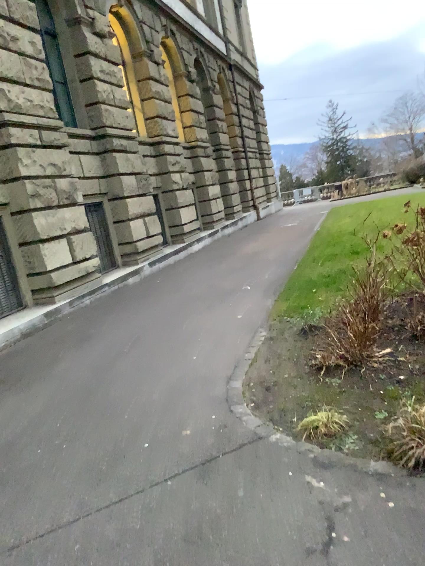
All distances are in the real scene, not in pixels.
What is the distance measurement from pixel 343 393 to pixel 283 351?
113cm

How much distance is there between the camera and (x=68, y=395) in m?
4.20

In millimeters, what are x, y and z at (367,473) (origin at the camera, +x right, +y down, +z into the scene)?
(797, 1005, 2408)

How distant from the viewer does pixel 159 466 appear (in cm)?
281

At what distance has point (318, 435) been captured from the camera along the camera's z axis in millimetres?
2844

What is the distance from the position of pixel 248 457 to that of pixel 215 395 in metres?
1.00

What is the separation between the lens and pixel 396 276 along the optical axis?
167 inches

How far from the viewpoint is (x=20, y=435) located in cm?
356

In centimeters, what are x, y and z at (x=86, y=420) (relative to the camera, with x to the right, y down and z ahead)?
(-97, 111, 365)

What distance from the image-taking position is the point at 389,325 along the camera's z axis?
3.88 m

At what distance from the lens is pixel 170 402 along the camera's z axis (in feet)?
12.2

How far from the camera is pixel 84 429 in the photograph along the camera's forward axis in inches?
138

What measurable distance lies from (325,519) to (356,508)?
160 mm

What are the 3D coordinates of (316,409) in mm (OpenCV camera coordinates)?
(707, 891, 3170)

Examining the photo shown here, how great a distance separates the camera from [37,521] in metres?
2.48

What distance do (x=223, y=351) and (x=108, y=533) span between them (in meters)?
2.57

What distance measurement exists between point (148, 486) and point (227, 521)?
583 mm
